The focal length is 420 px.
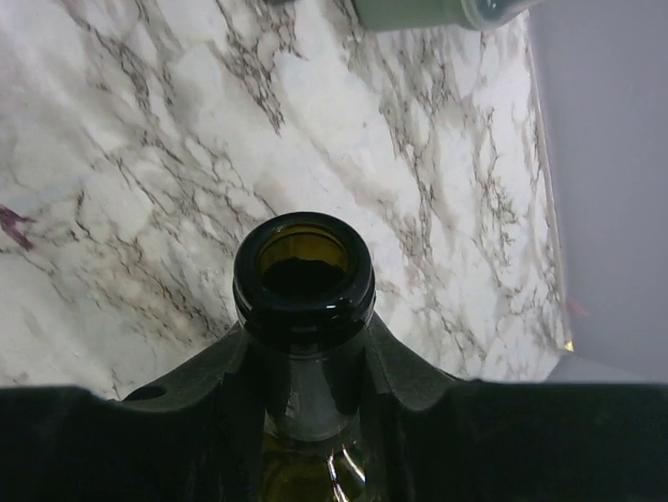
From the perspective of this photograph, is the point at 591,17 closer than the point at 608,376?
Yes

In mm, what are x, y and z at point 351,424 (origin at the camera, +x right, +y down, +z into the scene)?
(5, 51, 124)

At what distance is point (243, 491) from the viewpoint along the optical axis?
0.08m

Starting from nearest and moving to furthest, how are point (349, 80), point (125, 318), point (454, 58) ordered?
point (125, 318) < point (349, 80) < point (454, 58)

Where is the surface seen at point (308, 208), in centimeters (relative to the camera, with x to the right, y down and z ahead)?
(-2.0, -3.4, 33.2)

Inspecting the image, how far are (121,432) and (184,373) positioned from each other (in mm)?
42

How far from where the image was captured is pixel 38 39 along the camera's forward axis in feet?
0.70

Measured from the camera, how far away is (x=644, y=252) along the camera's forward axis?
0.53m

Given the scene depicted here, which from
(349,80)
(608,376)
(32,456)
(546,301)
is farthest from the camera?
(608,376)

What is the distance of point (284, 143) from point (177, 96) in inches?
3.14

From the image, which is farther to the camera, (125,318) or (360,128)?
(360,128)

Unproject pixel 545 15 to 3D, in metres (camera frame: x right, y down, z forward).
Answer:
(0.227, -0.253, 0.449)

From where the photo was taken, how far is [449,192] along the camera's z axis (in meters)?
0.43

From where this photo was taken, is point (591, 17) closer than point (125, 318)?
No

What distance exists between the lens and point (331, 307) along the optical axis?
0.09 metres

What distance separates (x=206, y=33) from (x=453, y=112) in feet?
0.81

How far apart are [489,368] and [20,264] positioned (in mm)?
523

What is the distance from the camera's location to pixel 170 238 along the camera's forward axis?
273mm

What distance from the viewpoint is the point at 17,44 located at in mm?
209

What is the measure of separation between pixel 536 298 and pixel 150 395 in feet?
2.03

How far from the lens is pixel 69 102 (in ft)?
0.74

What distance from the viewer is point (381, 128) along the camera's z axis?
14.17 inches

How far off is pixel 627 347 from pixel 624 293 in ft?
0.37
